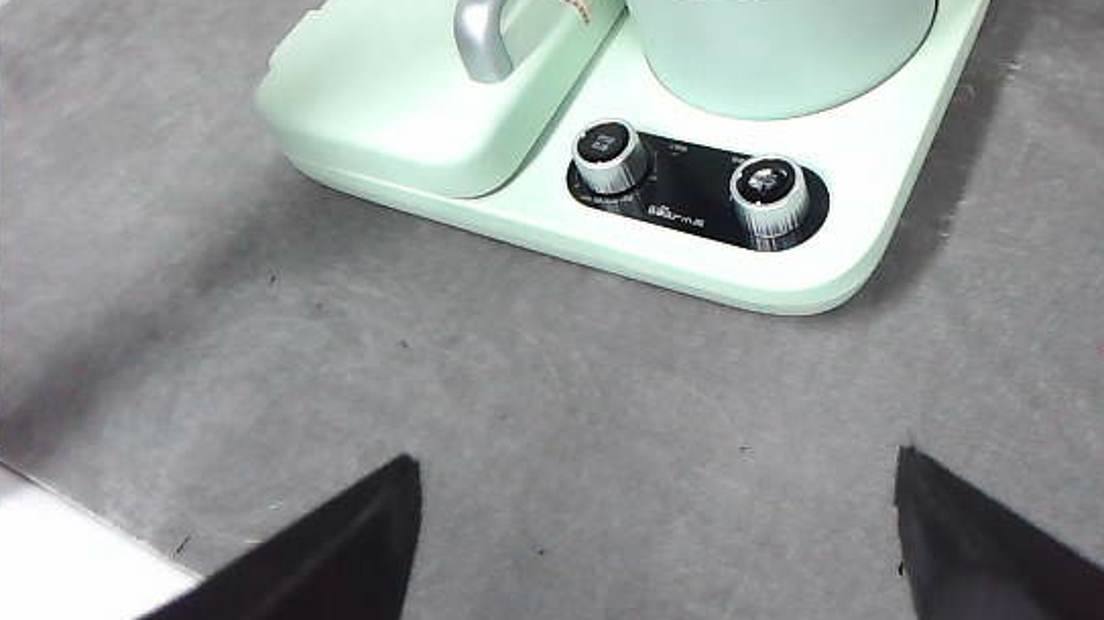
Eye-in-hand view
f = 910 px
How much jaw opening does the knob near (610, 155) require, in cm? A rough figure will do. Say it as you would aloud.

three centimetres

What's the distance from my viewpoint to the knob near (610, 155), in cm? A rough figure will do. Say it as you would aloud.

forty-three centimetres

